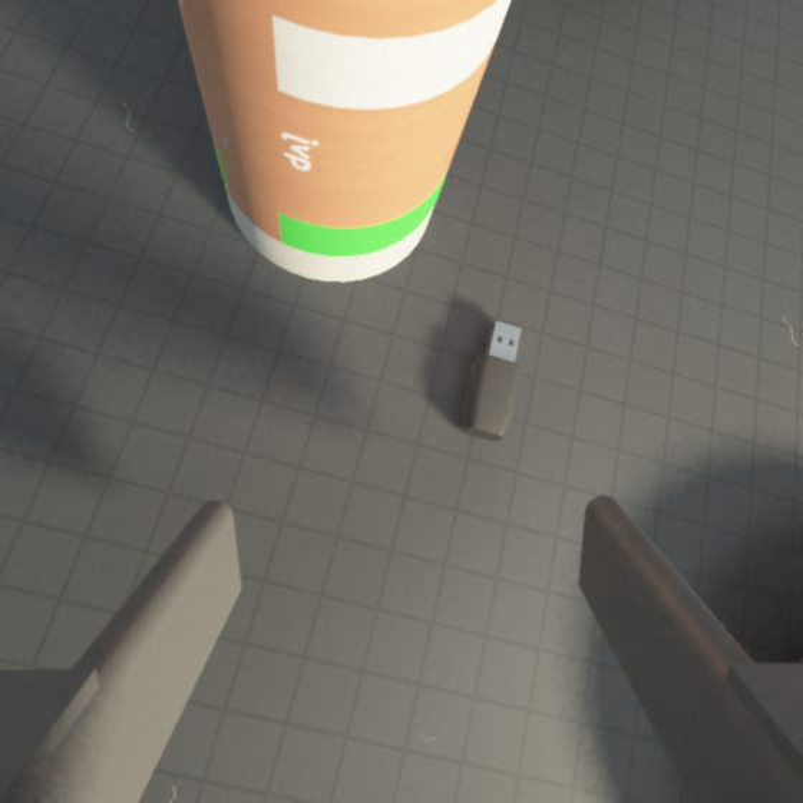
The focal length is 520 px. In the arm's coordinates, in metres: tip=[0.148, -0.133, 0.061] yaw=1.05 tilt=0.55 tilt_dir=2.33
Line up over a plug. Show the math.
Plug: pixel (493, 386)
Going straight down, the gripper lands at: (385, 544)
Error right in the image ≈ 0.029 m
Error up in the image ≈ 0.043 m
Image right, in the arm's axes = (cos(yaw), sin(yaw)) = (cos(1.05), sin(1.05)) = (0.498, 0.867)
Image up, in the arm's axes = (-sin(yaw), cos(yaw)) = (-0.867, 0.498)
Move = error right × image right + error up × image up = 0.029 × (0.498, 0.867) + 0.043 × (-0.867, 0.498) = (-0.023, 0.047) m
New position = tip + move = (0.148, -0.133) + (-0.023, 0.047) = (0.125, -0.086) m
Distance to move = √((-0.023)² + 0.047²) = 0.052 m
Lined up to begin with (within 0.02 m)? 0.052 ≥ 0.02, so no
